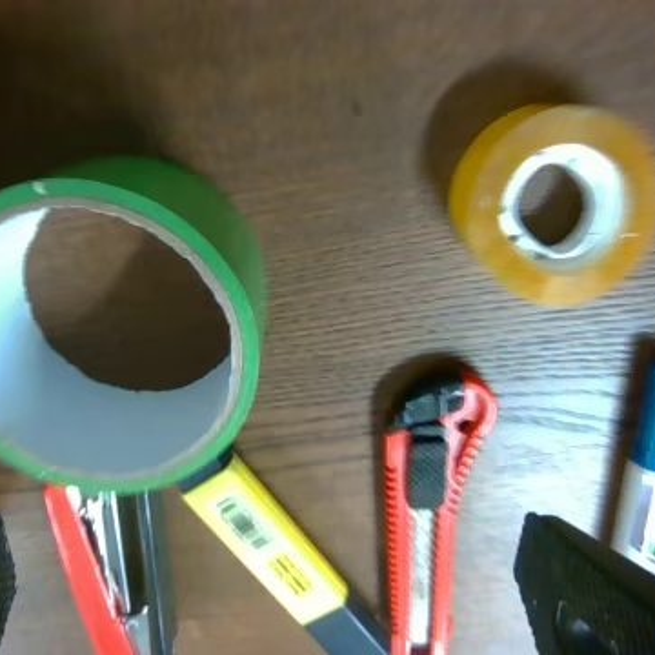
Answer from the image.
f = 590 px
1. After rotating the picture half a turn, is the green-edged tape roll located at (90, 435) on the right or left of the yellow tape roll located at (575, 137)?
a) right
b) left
a
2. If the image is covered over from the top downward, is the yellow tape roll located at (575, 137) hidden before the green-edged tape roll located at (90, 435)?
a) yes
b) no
a
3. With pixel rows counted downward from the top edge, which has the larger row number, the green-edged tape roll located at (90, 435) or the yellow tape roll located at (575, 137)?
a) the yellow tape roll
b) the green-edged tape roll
b
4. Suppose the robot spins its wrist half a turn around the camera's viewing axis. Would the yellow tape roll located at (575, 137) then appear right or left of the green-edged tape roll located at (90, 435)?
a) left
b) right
a
